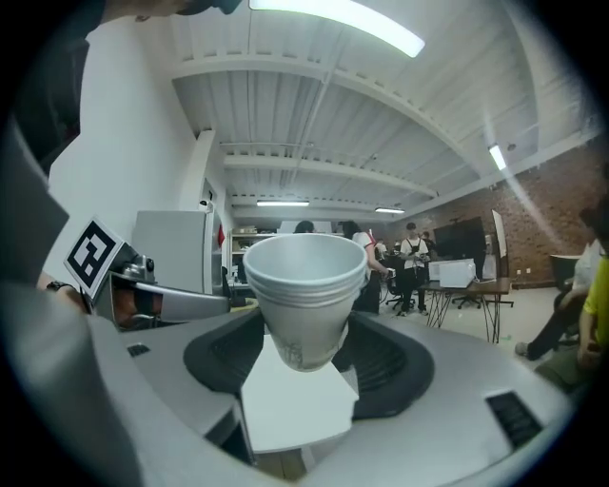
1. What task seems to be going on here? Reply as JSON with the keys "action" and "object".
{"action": "gripping or handling", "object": "stacked cups"}
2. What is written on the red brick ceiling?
The ceiling isn't brick; it's white with ridged panels.
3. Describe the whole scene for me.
A wide fisheye view shows a gripper with dark fingers around pale stacked cups in a large white room. Several people are standing or sitting in the background near tables and equipment. There are strip lights on the ceiling and a brick wall on the right.
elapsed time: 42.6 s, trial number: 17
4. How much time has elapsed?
The elapsed time is 42.6 s.
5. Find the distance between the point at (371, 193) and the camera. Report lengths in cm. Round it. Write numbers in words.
Three hundred seventy-four centimetres.
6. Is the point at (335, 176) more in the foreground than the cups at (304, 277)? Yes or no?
No.
